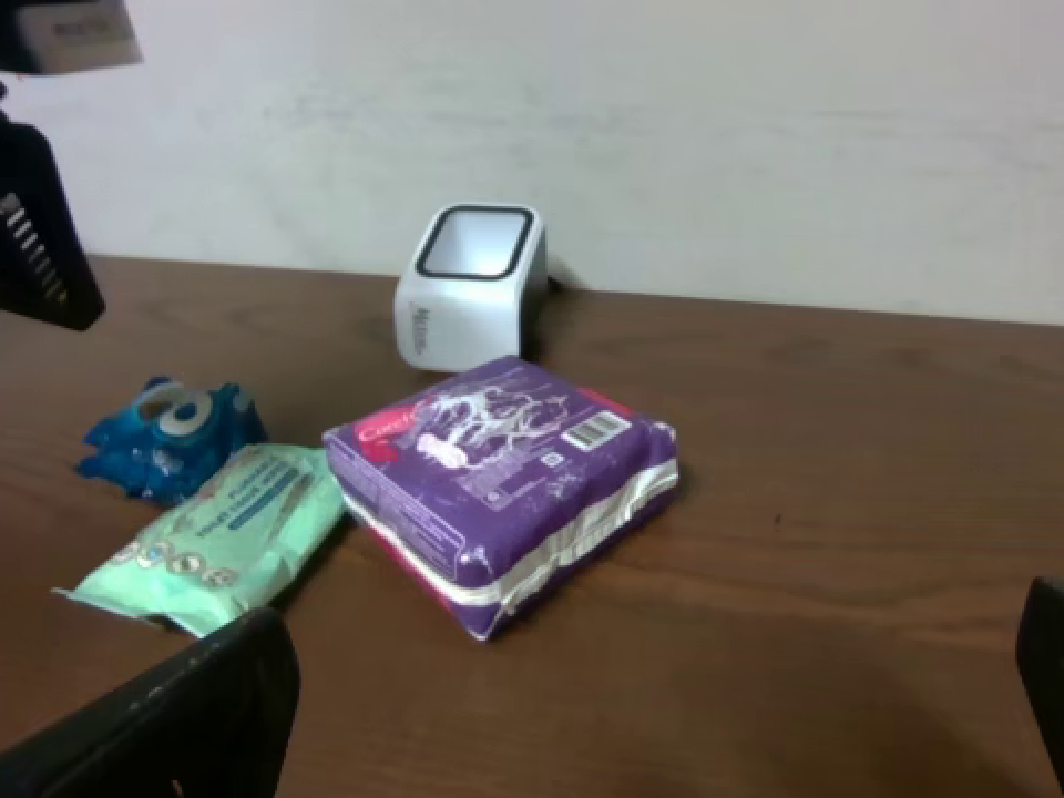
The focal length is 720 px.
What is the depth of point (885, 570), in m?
0.340
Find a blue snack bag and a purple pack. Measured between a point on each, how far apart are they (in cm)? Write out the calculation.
Blue snack bag: at (165, 442), depth ≈ 34.2 cm
Purple pack: at (504, 468), depth ≈ 31.0 cm
Difference in the image plane ≈ 17.0 cm
Depth difference = 34.2 − 31.0 = 3.2 cm
Total distance = √(difference in the image plane² + depth difference²) = √(17.0² + 3.2²) = 17.3 cm
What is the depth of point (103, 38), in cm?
26.4
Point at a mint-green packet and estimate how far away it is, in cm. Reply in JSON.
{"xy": [218, 555], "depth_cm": 30.7}
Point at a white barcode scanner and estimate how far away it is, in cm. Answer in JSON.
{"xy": [471, 295], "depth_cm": 46.8}
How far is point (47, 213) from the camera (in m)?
0.254
